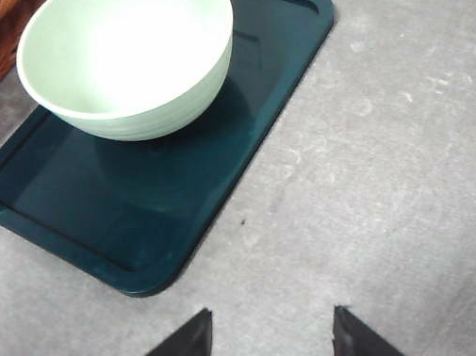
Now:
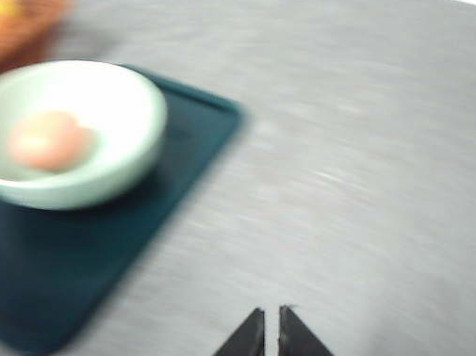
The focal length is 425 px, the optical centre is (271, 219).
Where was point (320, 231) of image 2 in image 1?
[432, 152]
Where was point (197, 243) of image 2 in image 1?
[291, 172]
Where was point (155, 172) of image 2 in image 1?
[237, 90]
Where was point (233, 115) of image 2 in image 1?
[322, 11]
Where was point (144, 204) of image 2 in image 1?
[230, 129]
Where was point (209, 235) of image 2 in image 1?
[303, 163]
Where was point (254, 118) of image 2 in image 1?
[345, 12]
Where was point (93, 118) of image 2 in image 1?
[165, 28]
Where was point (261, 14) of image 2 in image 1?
out of view
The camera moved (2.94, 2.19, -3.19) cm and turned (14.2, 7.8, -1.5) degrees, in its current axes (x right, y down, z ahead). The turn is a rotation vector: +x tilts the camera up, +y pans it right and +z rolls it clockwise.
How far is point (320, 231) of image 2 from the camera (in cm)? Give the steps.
Same point in image 1: (432, 152)
Lens distortion: small
Without the rotation = (432, 152) rotated by (-14.2, -7.8, 1.5) degrees = (368, 262)
Shift in x = 368 - 320 = 48 px
Pixels from centre = 368 - 271 = 97 px
Depth = (focal length * move right - pixels from centre * move ahead) / shift = (425 * 2.94 - 97 * (-3.19)) / 48 = (1249.5 - (-309.43)) / 48 = 1558.93 / 48 = 32.5 cm
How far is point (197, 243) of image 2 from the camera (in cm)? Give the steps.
Same point in image 1: (291, 172)
Lens distortion: small
Without the rotation = (291, 172) rotated by (-14.2, -7.8, 1.5) degrees = (233, 278)
Shift in x = 233 - 197 = 36 px
Pixels from centre = 233 - 271 = -38 px
Depth = (focal length * move right - pixels from centre * move ahead) / shift = (425 * 2.94 - (-38) * (-3.19)) / 36 = (1249.5 - 121.22) / 36 = 1128.28 / 36 = 31.3 cm
